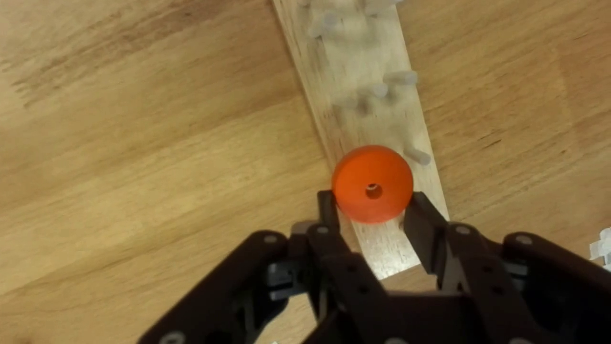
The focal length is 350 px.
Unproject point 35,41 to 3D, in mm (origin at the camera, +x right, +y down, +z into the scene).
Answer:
(-123, -60, 159)

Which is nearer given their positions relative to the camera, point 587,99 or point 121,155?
point 121,155

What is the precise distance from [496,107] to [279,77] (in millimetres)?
122

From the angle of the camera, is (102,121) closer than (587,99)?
Yes

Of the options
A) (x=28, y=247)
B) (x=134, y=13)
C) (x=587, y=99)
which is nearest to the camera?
(x=134, y=13)

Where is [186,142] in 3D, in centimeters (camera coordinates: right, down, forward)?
(-6.2, -1.6, 18.0)

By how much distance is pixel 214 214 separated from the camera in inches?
7.57

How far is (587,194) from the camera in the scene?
0.222 m

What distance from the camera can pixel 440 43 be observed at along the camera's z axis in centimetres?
18.4

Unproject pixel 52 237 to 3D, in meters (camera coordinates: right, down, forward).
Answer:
(-0.134, 0.033, 0.184)

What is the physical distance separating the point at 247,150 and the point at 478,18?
13.9 cm

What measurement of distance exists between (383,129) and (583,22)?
0.415 ft

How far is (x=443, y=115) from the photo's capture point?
0.195 meters

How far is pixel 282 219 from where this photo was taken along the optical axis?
0.198 metres

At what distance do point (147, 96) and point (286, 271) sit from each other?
0.114 m

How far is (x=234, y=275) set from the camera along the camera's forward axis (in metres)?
0.100

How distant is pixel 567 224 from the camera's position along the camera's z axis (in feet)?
0.741

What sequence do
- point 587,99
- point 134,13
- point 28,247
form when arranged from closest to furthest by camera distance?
point 134,13, point 28,247, point 587,99

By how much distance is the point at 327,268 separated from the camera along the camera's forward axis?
0.098m

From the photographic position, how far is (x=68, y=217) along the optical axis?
18.2 centimetres

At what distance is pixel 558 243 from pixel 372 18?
0.190m

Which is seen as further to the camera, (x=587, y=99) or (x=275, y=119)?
(x=587, y=99)

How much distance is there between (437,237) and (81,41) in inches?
6.98
